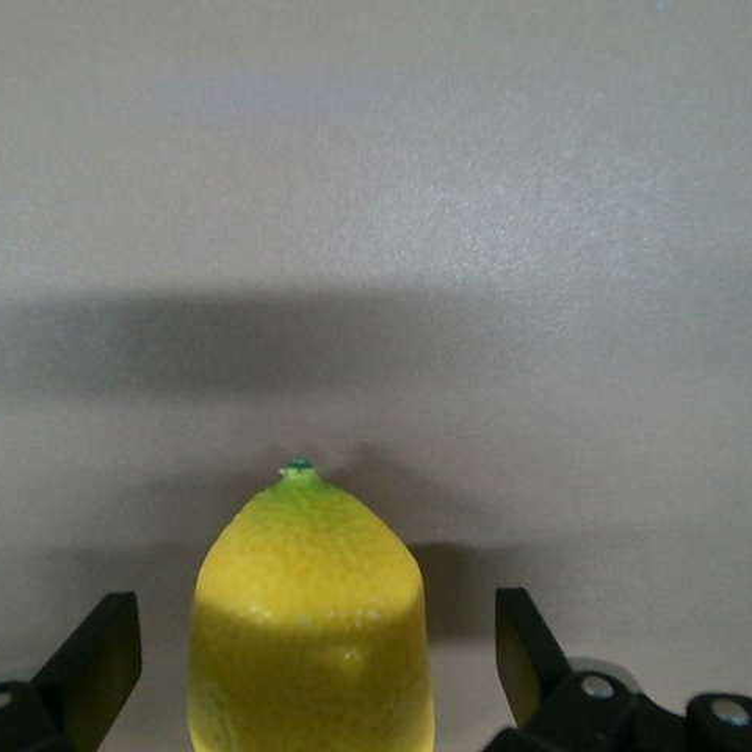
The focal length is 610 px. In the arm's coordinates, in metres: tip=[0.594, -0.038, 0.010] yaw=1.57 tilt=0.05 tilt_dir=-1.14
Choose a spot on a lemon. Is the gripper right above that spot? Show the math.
Lemon: pixel (309, 650)
Going straight down, the gripper lands at: (319, 599)
Offset right in the picture ≈ 0.002 m
Offset up in the picture ≈ 0.010 m, after correcting for the viewing angle (in raw pixels, the point is below the landing spot)
Picture right, in the arm's axes = (cos(yaw), sin(yaw)) = (cos(1.57), sin(1.57)) = (0.001, 1.000)
Picture up, in the arm's axes = (-sin(yaw), cos(yaw)) = (-1.000, 0.001)
Move = offset right · picture right + offset up · picture up = 0.002 · (0.001, 1.000) + 0.010 · (-1.000, 0.001) = (-0.010, 0.002) m
Goal = tip + move = (0.594, -0.038) + (-0.010, 0.002) = (0.584, -0.036) m
Distance to move = √((-0.010)² + 0.002²) = 0.010 m
Lined up (within 0.02 m)? 0.010 < 0.02, so yes
